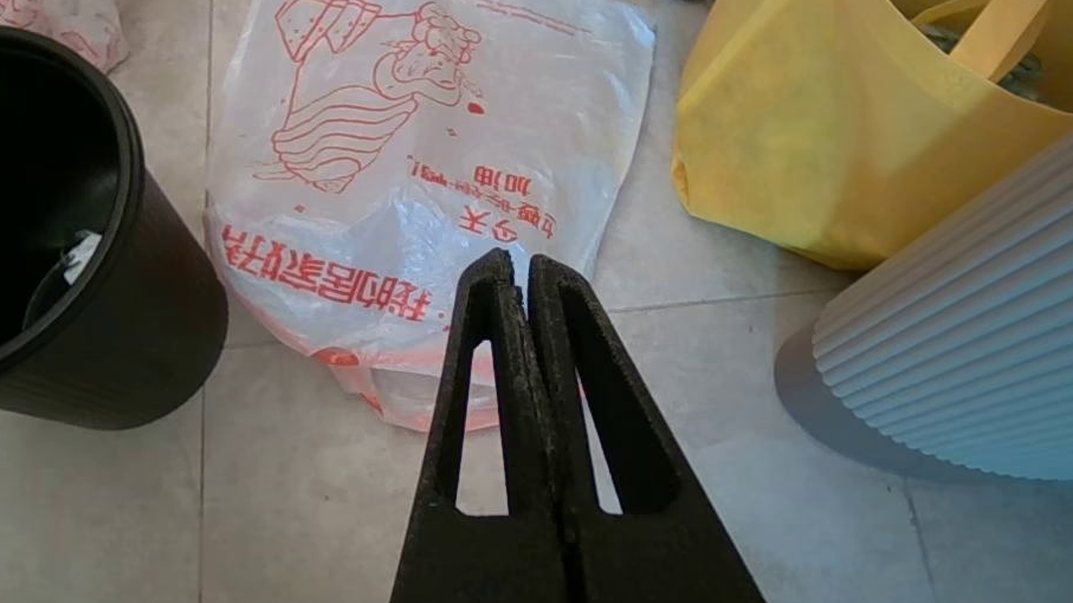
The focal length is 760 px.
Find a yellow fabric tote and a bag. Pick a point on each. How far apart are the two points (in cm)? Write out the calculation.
Yellow fabric tote: pixel (847, 127), depth ≈ 51.4 cm
Bag: pixel (421, 142), depth ≈ 59.6 cm
Gap across the image ≈ 29.5 cm
Depth gap = 59.6 - 51.4 = 8.2 cm
Total distance = √(gap across the image² + depth gap²) = √(29.5² + 8.2²) = 30.6 cm
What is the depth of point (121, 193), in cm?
44.9
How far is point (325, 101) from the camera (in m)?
0.650
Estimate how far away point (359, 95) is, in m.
0.642
